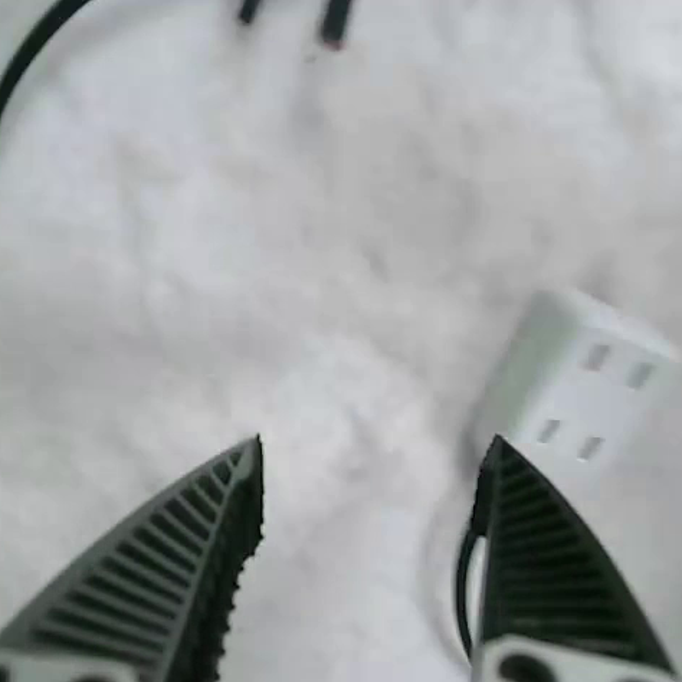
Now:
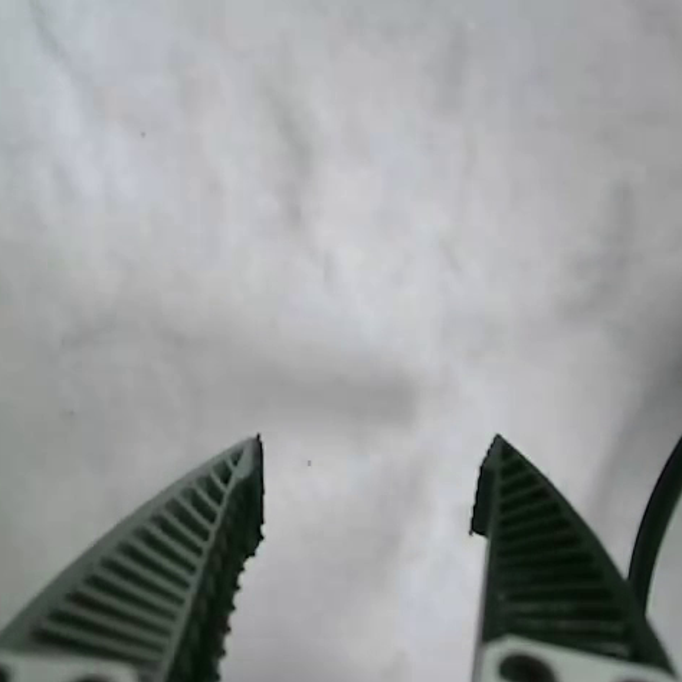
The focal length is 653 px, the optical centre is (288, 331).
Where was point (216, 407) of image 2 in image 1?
hidden
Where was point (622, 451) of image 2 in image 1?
[438, 572]
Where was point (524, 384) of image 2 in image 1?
[357, 555]
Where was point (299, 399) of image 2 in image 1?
hidden
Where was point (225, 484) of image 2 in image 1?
on the gripper
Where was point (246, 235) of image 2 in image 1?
hidden
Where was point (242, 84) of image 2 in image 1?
[108, 455]
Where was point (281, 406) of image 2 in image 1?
hidden
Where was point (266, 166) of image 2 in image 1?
[142, 490]
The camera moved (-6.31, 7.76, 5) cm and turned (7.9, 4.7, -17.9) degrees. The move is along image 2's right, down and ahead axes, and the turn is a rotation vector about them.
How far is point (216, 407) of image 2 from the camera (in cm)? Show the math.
Same point in image 1: hidden, so can't triangulate
Depth ≈ 12.8 cm
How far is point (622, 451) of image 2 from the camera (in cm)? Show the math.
Same point in image 1: (438, 572)
Lens distortion: small
With the camera's turn undone = (438, 572) rotated by (-7.9, -4.7, 17.9) degrees = (292, 705)
Shift in x = 292 − 622 = -330 px
Pixels from centre = 292 − 288 = 4 px
Depth = (focal length × move right − pixels from centre × move ahead) / shift = (653 × (-6.31) − 4 × 5) / (-330) = (-4120.43 − 20) / (-330) = -4140.43 / (-330) = 12.5 cm
